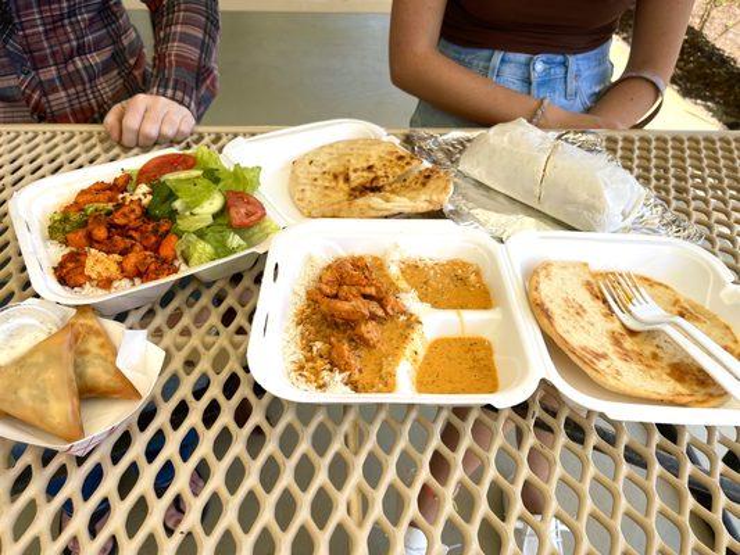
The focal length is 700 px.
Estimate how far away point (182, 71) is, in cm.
78.1
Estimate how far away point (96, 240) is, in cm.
56.7
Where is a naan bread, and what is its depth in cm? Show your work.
Location: (621, 346)
Edge pixels: (529, 287), (726, 396)
Size in the image = sqrt((726 - 529)^2 + (396 - 287)^2) = 225 px
True size: about 16.3 cm
Depth = focal length * true size / size in the image = 700 * 16.3 / 225 = 50.7 cm
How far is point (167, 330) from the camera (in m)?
0.538
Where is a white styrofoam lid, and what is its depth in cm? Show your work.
Location: (288, 151)
Edge pixels: (225, 163), (374, 124)
Size in the image = sqrt((374 - 225)^2 + (163 - 124)^2) = 154 px
True size: about 15.4 cm
Depth = focal length * true size / size in the image = 700 * 15.4 / 154 = 70.0 cm
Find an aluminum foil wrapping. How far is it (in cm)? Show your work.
Location: (519, 214)
Edge pixels: (408, 147), (703, 233)
Size in the image = sqrt((703 - 408)^2 + (233 - 147)^2) = 307 px
True size: about 28.6 cm
Depth = focal length * true size / size in the image = 700 * 28.6 / 307 = 65.2 cm
